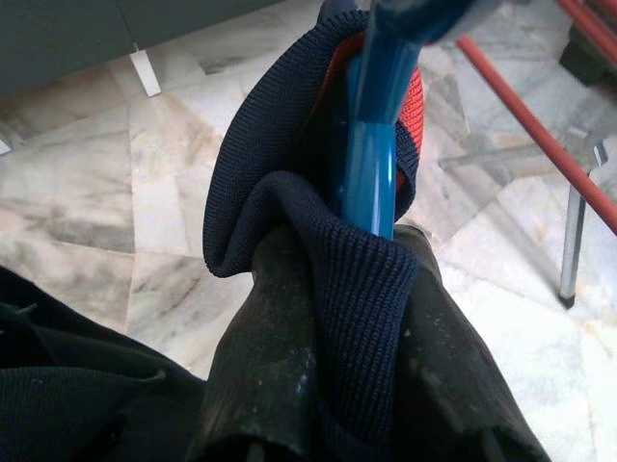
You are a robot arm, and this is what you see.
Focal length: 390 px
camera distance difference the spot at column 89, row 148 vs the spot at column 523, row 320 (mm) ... 138
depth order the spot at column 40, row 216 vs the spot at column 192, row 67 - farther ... spot at column 192, row 67
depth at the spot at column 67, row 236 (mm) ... 846
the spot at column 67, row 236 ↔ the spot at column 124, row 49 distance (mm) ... 422
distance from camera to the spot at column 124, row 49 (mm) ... 790
